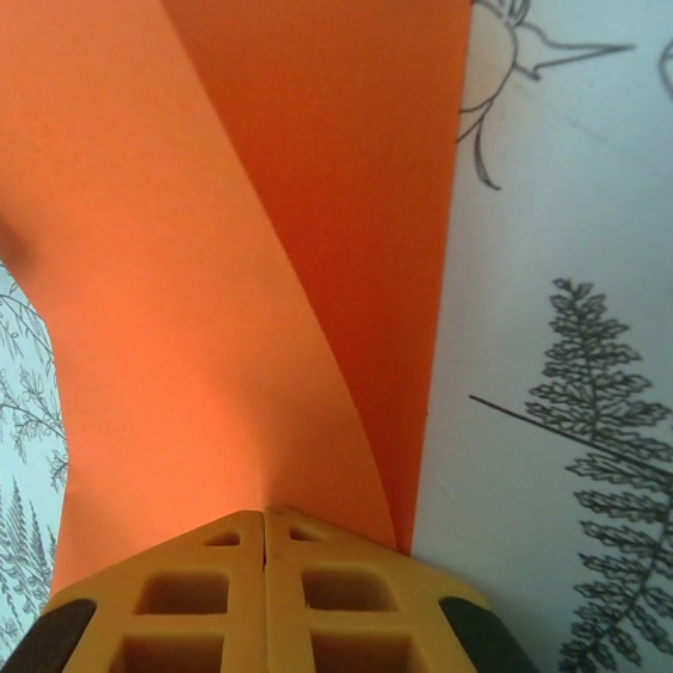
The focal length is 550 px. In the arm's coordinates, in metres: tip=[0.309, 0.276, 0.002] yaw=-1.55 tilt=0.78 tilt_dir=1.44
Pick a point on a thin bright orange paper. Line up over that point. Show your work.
Thin bright orange paper: pixel (209, 181)
Going straight down, the gripper lands at: (272, 533)
Error right in the image ≈ -0.010 m
Error up in the image ≈ 0.057 m
Image right, in the arm's axes = (cos(yaw), sin(yaw)) = (cos(-1.55), sin(-1.55)) = (0.021, -1.000)
Image up, in the arm's axes = (-sin(yaw), cos(yaw)) = (1.000, 0.021)
Move = error right × image right + error up × image up = -0.010 × (0.021, -1.000) + 0.057 × (1.000, 0.021) = (0.057, 0.011) m
New position = tip + move = (0.309, 0.276) + (0.057, 0.011) = (0.366, 0.287) m
Distance to move = √(0.057² + 0.011²) = 0.058 m
Lined up before moving (within 0.02 m)? 0.058 ≥ 0.02, so no
